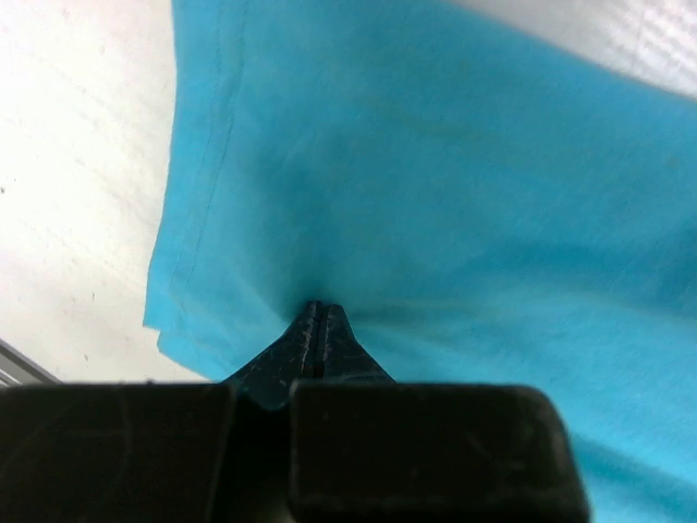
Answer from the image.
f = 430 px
Seen from the camera, the surface at (227, 120) lies at a depth of 13.6 cm.
Looking through the camera, the surface at (511, 234) is about 12.0 cm away.
In this image, the depth of the surface at (38, 142) is roughly 17.3 cm.
The camera is separated from the surface at (685, 375) by 12.2 cm.
Measured in 3D, the distance from the surface at (38, 142) to the surface at (685, 375) is 24.3 cm.
The 3D distance between the surface at (179, 351) and the surface at (227, 120) comes to 12.2 cm.
The segment joining the surface at (382, 125) and the surface at (511, 234) has a length of 4.7 cm.
The distance from the camera to the surface at (382, 125) comes out to 12.0 cm.
